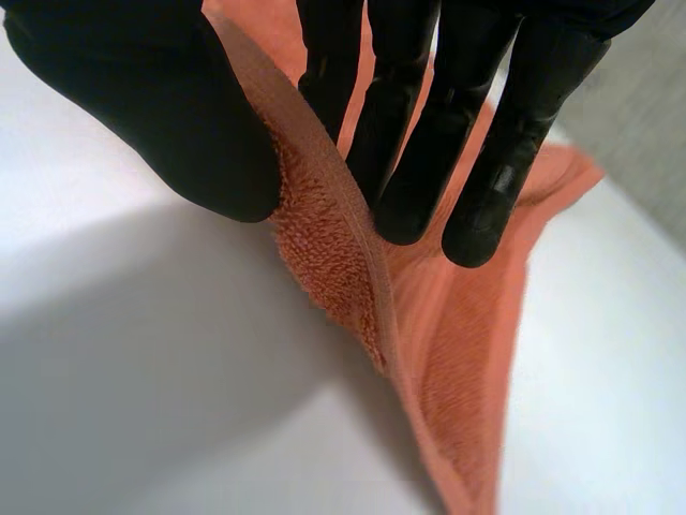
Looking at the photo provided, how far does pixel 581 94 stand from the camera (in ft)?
1.902

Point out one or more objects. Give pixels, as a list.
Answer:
- hem (374,270)

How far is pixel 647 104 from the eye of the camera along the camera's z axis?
0.541 metres

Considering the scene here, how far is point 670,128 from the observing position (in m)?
0.535

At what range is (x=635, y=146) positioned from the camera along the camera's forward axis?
562mm

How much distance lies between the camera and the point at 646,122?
0.547 m

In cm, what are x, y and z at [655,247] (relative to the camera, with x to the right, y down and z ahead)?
(38.7, -0.8, 51.2)

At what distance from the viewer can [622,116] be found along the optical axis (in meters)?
0.561

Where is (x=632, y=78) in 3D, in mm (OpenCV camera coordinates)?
(381, -227, 543)

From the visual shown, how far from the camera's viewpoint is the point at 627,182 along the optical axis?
1.897 ft

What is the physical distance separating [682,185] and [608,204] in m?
0.109

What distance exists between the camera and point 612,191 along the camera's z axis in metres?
0.578
